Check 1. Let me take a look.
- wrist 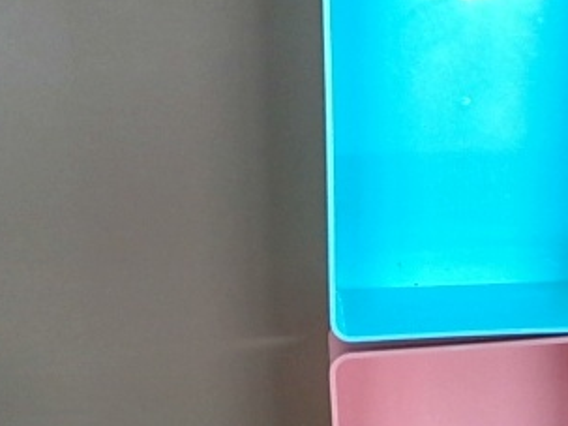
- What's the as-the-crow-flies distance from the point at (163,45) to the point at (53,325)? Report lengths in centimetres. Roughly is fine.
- Around 25 cm.
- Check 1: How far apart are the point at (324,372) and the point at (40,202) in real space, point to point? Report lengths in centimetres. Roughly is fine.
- They're about 28 cm apart.
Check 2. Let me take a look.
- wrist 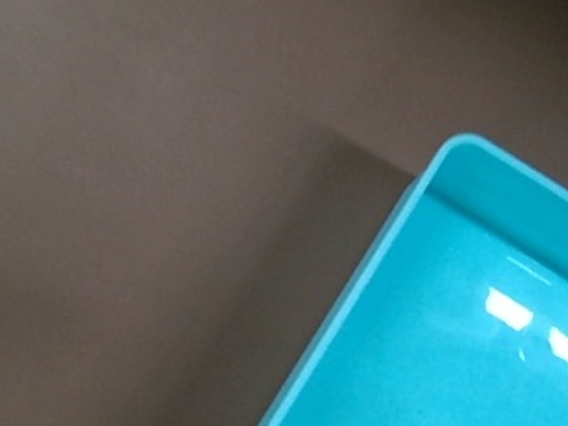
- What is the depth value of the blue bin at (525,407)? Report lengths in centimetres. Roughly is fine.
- 43 cm, roughly.
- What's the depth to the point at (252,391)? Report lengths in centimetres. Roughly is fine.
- Depth: 42 cm.
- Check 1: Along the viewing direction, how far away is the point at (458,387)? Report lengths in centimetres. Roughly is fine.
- I'd estimate 62 cm.
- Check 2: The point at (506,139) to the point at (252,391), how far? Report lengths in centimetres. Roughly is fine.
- It comes to 21 cm.
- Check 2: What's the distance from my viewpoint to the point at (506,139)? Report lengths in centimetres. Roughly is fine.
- I'd say 44 cm.
